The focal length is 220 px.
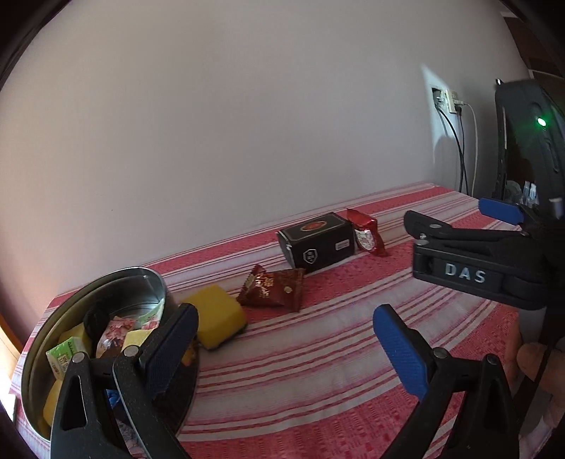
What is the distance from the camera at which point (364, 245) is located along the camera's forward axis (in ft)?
0.950

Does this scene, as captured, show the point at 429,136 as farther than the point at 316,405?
Yes

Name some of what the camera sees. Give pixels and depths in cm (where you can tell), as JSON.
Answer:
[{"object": "green packet", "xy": [64, 355]}, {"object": "red packet", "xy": [366, 234], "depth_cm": 27.2}, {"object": "round metal tin", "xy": [155, 283]}, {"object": "black box", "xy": [318, 245], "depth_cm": 26.5}, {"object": "brown snack packet", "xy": [273, 288], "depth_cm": 23.4}, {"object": "yellow sponge", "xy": [217, 317], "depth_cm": 19.7}]

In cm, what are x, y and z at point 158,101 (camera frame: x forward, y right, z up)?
(29.5, -23.7, 26.5)

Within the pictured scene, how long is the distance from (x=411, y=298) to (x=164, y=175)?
1.462 ft

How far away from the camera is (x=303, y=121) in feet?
1.290

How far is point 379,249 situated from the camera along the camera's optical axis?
0.279m

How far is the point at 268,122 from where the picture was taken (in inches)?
14.85

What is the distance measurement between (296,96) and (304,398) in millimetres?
474

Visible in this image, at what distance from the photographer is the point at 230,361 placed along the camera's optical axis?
18.1cm

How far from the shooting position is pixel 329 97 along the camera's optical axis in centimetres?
38.3

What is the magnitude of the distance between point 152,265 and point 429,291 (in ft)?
1.595

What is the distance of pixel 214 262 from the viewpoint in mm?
359

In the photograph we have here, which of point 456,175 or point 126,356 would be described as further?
point 456,175

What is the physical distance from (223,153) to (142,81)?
23.9 cm

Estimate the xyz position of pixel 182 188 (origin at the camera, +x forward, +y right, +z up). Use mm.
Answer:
(384, -198, 105)

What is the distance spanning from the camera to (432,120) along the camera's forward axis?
0.470 m

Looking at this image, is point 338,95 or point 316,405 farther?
point 338,95
